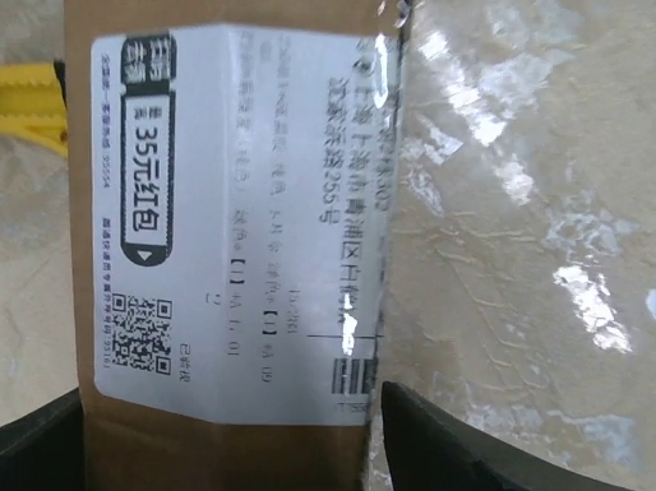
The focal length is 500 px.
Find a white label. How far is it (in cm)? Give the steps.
Position in the image: (245, 160)
Opposite edges: (240, 422), (246, 27)
Span in the image = √((246 - 240)² + (422 - 27)²) = 395 px
Actual span ≈ 6.8 cm
Distance = focal length · actual span / span in the image = 500 · 6.8 / 395 = 8.6 cm
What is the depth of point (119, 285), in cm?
9.7
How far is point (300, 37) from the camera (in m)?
0.081
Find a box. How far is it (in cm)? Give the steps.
Position in the image: (229, 434)
Opposite edges: (75, 306), (379, 306)
Span in the image = 379 - 75 = 304 px
Actual span ≈ 6.1 cm
Distance = focal length · actual span / span in the image = 500 · 6.1 / 304 = 10.0 cm
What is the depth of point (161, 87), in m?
0.086
